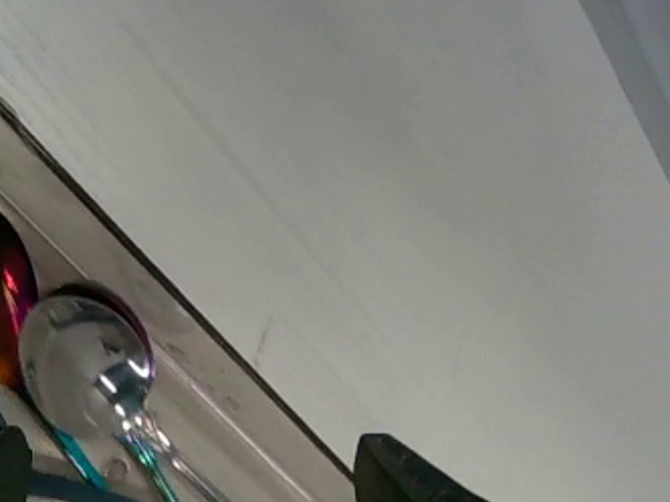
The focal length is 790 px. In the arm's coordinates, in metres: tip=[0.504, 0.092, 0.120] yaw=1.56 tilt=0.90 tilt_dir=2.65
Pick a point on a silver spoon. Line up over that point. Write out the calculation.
Silver spoon: at (87, 363)
Spot straight below the gripper: (72, 396)
Error right in the image ~ 0.004 m
Error up in the image ~ 0.009 m
Image right, in the arm's axes = (cos(yaw), sin(yaw)) = (cos(1.56), sin(1.56)) = (0.011, 1.000)
Image up, in the arm's axes = (-sin(yaw), cos(yaw)) = (-1.000, 0.011)
Move = error right * image right + error up * image up = 0.004 * (0.011, 1.000) + 0.009 * (-1.000, 0.011) = (-0.009, 0.004) m
Target = tip + move = (0.504, 0.092) + (-0.009, 0.004) = (0.495, 0.096) m
Length of the move = sqrt((-0.009)**2 + 0.004**2) = 0.010 m
Lined up before moving (within 0.02 m)? 0.010 < 0.02, so yes
